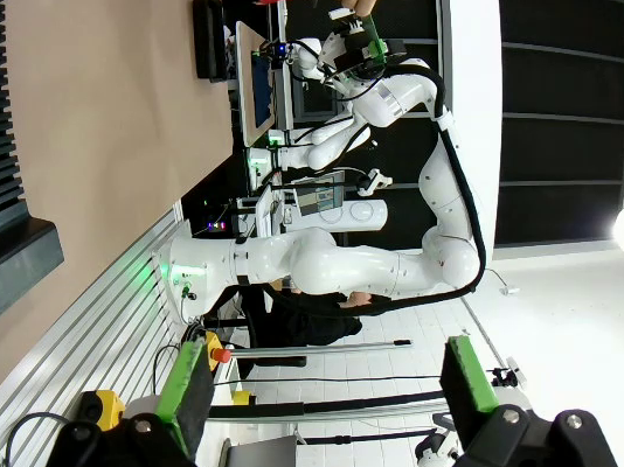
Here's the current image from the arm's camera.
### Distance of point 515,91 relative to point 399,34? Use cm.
160.6

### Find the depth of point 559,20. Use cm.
418.7

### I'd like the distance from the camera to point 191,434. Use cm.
11.3

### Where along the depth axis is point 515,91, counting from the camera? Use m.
4.563

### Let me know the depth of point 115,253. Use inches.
17.4

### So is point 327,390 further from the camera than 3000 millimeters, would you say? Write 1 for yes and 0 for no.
1

